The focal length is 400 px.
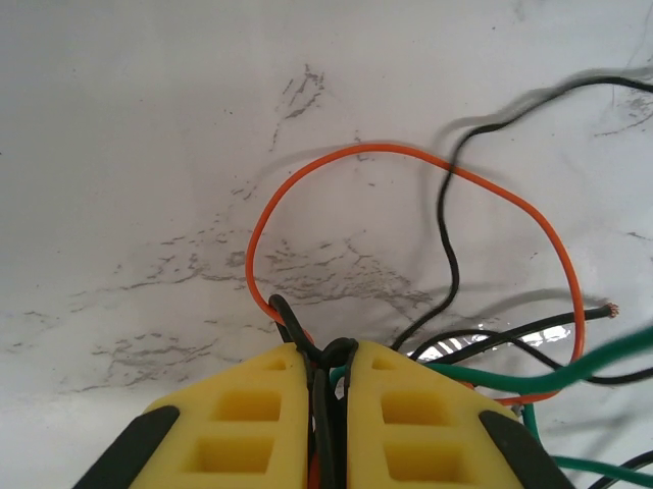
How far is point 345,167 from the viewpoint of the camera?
0.326ft

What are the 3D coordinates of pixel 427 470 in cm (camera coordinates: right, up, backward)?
(1.6, -3.5, -6.1)

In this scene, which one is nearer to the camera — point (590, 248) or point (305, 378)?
point (305, 378)

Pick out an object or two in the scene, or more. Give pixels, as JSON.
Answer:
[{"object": "green wire", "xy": [579, 371]}]

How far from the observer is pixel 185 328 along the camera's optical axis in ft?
0.347

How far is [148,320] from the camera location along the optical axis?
10.5 centimetres

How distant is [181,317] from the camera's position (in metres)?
0.105

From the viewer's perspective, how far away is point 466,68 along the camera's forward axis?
9.6 cm

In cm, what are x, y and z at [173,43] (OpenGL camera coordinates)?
(-3.5, 4.7, -9.3)

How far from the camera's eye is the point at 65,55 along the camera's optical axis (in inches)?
3.63

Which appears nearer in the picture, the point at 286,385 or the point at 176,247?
the point at 286,385

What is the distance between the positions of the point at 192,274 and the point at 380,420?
0.063 m

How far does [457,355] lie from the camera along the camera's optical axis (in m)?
0.110

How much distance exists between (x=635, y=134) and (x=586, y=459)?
9.2 cm

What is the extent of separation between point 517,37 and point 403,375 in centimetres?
8.4

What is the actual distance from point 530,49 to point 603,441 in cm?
11.3

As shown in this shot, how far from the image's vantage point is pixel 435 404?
2.81 inches
